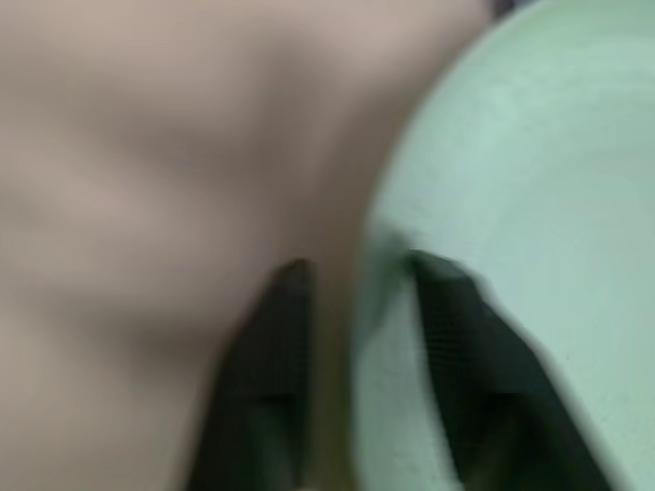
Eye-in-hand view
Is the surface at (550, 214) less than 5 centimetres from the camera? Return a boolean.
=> False
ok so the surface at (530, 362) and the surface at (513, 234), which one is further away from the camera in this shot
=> surface at (513, 234)
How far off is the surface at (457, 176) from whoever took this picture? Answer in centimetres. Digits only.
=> 10.7
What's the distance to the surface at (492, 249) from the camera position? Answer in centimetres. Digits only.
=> 11.1
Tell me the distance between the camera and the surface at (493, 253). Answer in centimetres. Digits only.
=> 11.1
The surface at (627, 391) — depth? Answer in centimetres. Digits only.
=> 12.3
